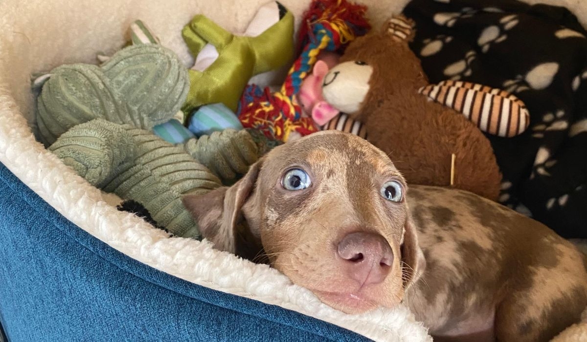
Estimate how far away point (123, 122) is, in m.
0.247
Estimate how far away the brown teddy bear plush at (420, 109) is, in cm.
33.1
